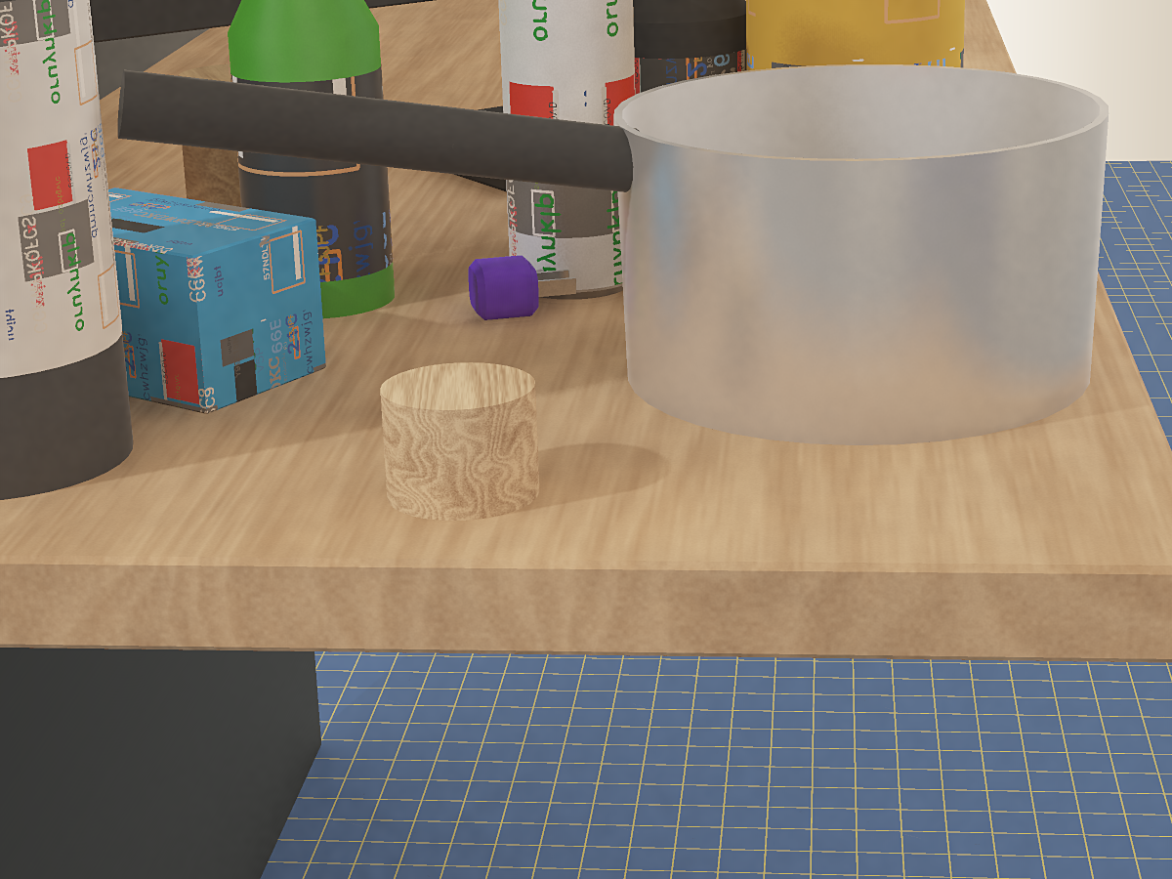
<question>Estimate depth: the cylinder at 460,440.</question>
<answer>approximately 700 mm</answer>
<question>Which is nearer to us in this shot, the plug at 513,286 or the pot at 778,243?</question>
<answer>the pot</answer>
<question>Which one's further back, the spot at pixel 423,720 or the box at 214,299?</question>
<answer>the spot at pixel 423,720</answer>
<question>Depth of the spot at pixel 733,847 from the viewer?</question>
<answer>approximately 2387 mm</answer>
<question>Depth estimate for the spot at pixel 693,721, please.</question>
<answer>approximately 2665 mm</answer>
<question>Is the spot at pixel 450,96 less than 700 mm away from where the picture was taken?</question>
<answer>no</answer>
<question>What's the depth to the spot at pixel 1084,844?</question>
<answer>approximately 2370 mm</answer>
